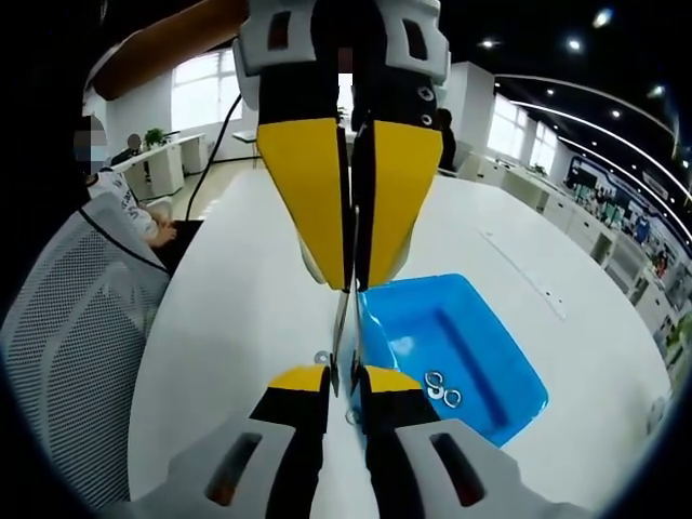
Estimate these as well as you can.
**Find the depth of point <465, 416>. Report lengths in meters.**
Its depth is about 0.148 m.

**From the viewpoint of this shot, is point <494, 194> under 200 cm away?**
Yes

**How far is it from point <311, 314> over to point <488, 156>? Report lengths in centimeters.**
Estimated: 521.5 cm.

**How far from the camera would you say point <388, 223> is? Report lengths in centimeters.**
I'd say 6.1 cm.

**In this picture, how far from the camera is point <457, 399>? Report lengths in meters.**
Roughly 0.162 m from the viewpoint.

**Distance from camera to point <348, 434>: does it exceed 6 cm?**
Yes

